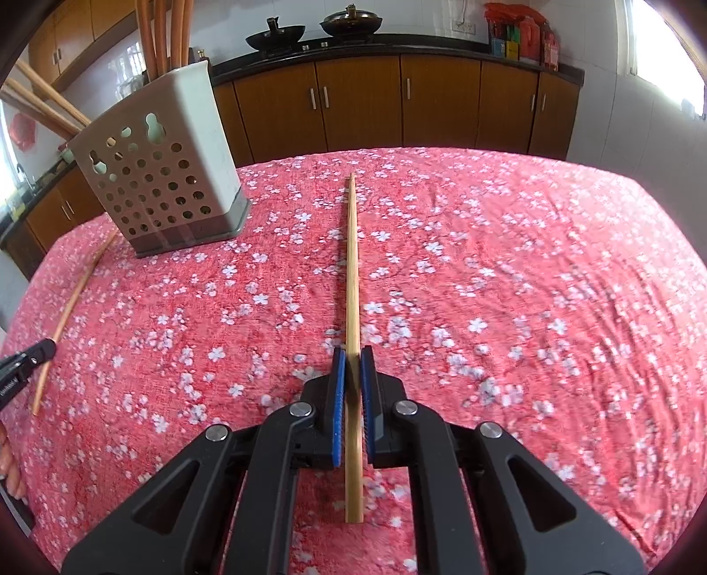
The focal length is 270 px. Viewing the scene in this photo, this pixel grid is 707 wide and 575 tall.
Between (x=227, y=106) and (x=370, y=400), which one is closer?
(x=370, y=400)

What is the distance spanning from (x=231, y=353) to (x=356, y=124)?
128.3 centimetres

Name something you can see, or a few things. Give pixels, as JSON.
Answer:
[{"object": "dark countertop", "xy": [354, 48]}]

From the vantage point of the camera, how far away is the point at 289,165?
0.28 meters

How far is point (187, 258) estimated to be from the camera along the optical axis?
19.8cm

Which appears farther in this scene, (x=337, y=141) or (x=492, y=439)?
(x=337, y=141)

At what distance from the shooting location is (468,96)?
39.73 inches

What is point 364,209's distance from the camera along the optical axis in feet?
0.70

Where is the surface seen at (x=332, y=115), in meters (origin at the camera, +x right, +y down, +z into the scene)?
(-0.093, -0.795, 1.079)

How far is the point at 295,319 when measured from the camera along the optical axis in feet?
0.49

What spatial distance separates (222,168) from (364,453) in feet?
0.68

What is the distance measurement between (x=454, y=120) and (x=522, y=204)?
48.60 inches

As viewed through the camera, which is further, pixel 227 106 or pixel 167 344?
pixel 227 106

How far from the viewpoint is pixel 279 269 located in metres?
0.18

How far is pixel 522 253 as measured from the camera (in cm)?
17.0

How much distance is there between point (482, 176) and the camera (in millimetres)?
246

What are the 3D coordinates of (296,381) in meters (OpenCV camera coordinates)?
(-0.027, 0.046, 0.126)

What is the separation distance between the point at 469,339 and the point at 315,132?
1.29 m
